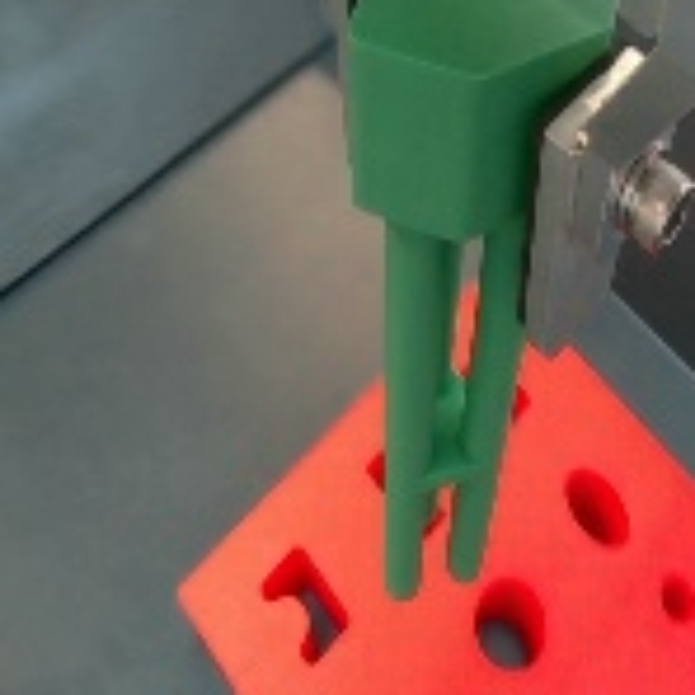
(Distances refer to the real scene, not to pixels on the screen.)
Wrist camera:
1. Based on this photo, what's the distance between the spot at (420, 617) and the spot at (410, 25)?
Straight line: 28.2 cm.
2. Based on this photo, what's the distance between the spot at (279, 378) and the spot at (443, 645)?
Straight line: 17.9 cm.
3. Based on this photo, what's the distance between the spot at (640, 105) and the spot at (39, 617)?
Straight line: 40.5 cm.
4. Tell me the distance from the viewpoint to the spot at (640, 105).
Depth: 10.6 cm.
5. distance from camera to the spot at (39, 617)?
Close to 42.2 cm.
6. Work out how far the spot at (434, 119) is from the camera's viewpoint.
That's 11.6 cm.
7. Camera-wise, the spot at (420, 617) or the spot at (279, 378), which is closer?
the spot at (420, 617)
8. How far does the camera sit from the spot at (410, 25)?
11.6 cm.
